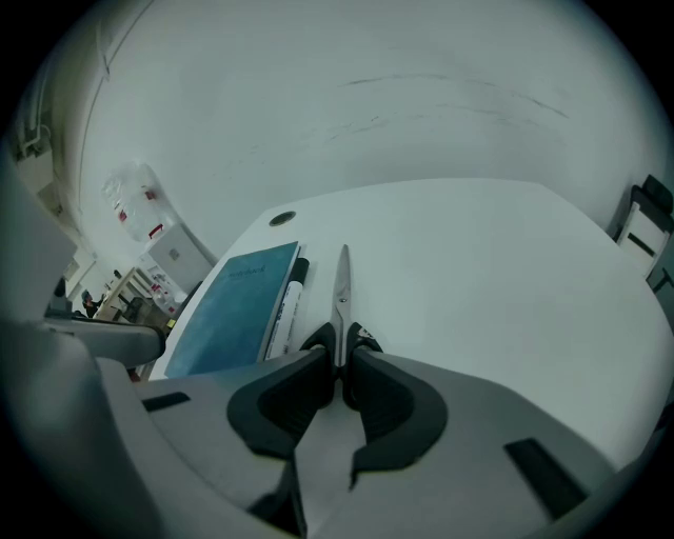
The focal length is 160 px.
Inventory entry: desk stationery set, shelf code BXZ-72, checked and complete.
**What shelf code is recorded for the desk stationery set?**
The recorded shelf code is BXZ-72.

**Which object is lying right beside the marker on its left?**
The blue notebook is lying just to the left of the marker.

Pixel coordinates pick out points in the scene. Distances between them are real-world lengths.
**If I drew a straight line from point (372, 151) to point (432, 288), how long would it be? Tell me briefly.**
roughly 54.7cm

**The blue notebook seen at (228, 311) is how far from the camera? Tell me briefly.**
16.6cm, roughly.

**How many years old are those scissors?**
I can't tell how old the scissors are from a photo.

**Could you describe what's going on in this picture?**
A wide fisheye view shows a white table against a pale, scuffed wall, with a blue notebook, a black-capped marker and a pair of scissors on it. Dark gripper fingers reach in from the bottom around the scissors' handles. Some clutter, including a clear plastic bag and a white box-like object, is visible off to the left.

